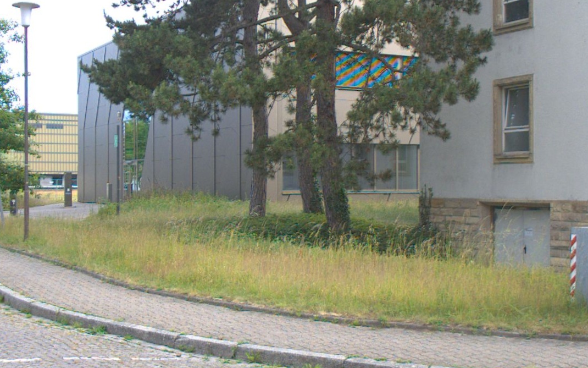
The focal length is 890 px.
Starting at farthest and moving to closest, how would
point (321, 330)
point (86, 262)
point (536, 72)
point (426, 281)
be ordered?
point (536, 72)
point (86, 262)
point (426, 281)
point (321, 330)

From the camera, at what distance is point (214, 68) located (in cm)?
2172

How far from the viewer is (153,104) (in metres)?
21.3

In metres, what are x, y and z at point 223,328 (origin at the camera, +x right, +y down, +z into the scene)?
(-0.79, 1.55, 9.93)

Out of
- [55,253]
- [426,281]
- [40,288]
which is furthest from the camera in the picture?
[55,253]

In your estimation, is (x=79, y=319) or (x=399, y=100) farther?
(x=399, y=100)

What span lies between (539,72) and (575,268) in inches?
586

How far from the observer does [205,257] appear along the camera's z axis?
42.9ft

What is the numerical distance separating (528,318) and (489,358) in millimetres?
1403

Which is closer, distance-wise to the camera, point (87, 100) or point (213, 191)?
point (213, 191)

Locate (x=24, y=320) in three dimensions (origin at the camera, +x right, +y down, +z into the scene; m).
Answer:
(-3.43, 1.65, 11.12)

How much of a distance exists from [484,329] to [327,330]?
5.47 feet

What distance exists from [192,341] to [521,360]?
3.37 meters

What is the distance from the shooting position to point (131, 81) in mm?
22847

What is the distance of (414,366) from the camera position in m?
8.14

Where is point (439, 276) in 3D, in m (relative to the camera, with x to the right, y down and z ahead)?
(1.76, 1.07, 10.87)

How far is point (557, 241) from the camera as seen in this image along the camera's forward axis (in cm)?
2348

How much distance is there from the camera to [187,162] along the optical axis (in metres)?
45.3

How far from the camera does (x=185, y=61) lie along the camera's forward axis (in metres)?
21.1

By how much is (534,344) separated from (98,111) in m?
52.4

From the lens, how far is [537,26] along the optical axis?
2412 centimetres

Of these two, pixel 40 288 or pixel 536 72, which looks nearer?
pixel 40 288

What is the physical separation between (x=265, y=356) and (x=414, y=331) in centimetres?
175
